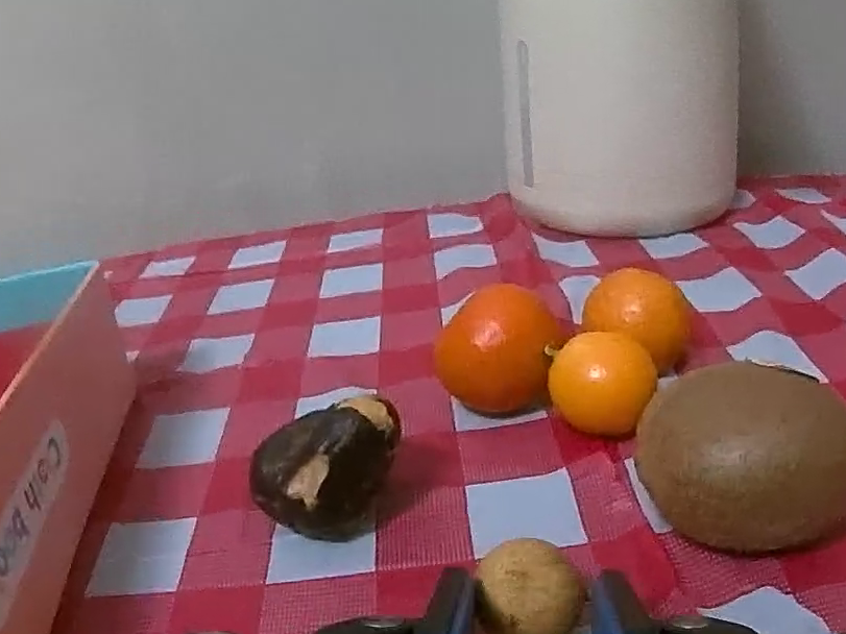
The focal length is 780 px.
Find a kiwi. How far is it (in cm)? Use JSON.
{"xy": [752, 459], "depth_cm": 17.8}
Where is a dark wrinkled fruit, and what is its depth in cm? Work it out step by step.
Pixel: (317, 472)
Edge pixels: (298, 532), (341, 400)
Size in the image = √((341 − 298)² + (532 − 400)²) = 139 px
True size ≈ 3.7 cm
Depth = focal length × true size ÷ size in the image = 780 × 3.7 ÷ 139 = 20.8 cm
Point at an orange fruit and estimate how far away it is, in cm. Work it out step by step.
Pixel: (601, 383)
Edge pixels: (575, 428), (626, 336)
Size in the image = √((626 − 575)² + (428 − 336)²) = 105 px
True size ≈ 3.2 cm
Depth = focal length × true size ÷ size in the image = 780 × 3.2 ÷ 105 = 23.8 cm
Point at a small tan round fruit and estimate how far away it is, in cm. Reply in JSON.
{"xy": [532, 594], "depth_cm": 15.0}
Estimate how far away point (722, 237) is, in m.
0.387
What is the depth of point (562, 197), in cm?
39.0
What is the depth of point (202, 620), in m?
0.184
